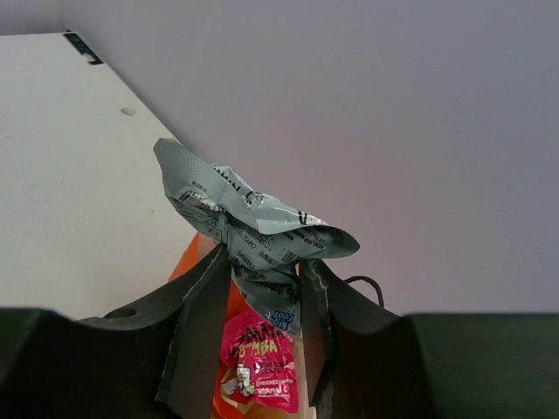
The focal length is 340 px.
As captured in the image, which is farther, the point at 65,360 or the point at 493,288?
the point at 493,288

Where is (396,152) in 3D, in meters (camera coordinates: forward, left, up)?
(0.520, -0.177, 0.095)

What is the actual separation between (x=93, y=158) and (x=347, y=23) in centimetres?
50.9

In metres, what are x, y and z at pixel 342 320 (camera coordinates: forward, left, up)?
(0.069, -0.013, -0.022)

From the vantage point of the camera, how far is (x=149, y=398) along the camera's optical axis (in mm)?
64

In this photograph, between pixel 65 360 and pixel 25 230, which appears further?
pixel 25 230

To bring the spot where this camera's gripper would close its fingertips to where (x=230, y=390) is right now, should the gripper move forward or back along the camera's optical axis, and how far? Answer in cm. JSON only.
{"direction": "forward", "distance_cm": 17.0}

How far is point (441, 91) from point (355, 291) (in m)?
0.447

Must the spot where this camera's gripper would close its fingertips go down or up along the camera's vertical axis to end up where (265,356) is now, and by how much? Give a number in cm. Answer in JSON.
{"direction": "down", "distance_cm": 12.2}

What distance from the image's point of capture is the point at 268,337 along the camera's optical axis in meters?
0.344

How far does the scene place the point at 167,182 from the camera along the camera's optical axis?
0.393 feet

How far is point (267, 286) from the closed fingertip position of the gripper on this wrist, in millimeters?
16

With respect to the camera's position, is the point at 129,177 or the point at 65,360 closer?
the point at 65,360

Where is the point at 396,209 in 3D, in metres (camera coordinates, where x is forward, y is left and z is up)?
(0.560, -0.191, 0.008)

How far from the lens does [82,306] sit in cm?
50.0

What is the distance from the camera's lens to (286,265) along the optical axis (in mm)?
130

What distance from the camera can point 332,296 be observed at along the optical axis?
0.089 m

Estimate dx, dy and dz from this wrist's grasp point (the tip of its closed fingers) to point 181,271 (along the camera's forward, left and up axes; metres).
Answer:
(0.224, 0.101, -0.046)

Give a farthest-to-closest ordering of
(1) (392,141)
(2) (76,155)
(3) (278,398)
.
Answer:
(2) (76,155), (1) (392,141), (3) (278,398)

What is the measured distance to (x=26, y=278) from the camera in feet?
1.595

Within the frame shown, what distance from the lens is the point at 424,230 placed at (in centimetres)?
54.8

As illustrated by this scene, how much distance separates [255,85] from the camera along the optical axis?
0.609 metres

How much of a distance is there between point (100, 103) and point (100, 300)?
44.6cm

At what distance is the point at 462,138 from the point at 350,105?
167 millimetres

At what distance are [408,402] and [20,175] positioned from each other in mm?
698

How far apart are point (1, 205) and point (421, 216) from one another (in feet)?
2.158

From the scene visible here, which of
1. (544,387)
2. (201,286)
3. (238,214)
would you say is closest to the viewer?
(544,387)
